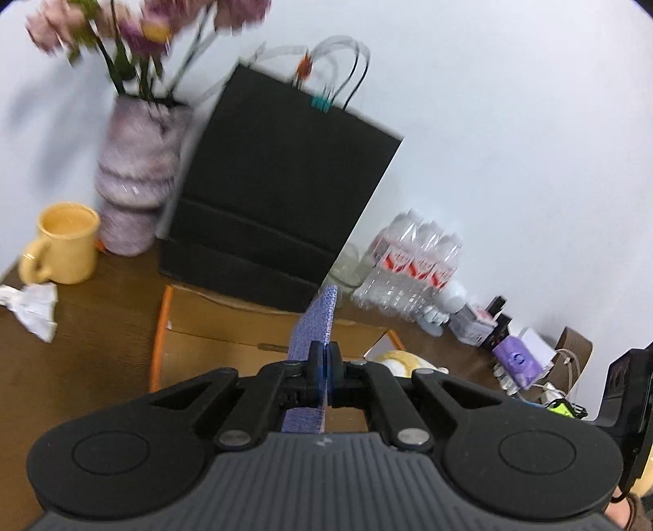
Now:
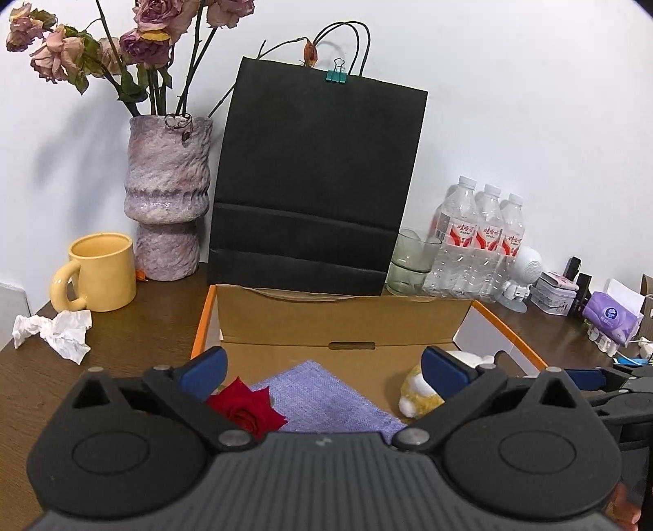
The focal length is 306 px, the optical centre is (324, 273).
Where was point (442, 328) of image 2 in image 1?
[355, 348]
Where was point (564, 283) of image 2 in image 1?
[483, 318]
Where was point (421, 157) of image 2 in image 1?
[379, 184]
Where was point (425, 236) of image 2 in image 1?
[363, 253]
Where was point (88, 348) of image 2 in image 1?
[55, 324]
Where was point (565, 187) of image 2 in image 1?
[510, 236]
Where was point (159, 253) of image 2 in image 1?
[121, 230]
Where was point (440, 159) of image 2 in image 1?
[397, 189]
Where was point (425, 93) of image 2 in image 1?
[398, 142]
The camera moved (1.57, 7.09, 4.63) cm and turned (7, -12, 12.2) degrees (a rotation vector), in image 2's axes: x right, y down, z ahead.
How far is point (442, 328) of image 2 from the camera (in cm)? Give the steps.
In image 1: (355, 348)
Lens distortion: too large to triangulate
Depth ≈ 37.9 cm
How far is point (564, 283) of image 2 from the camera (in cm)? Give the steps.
In image 1: (483, 318)
Lens distortion: too large to triangulate
Depth ≈ 54.7 cm
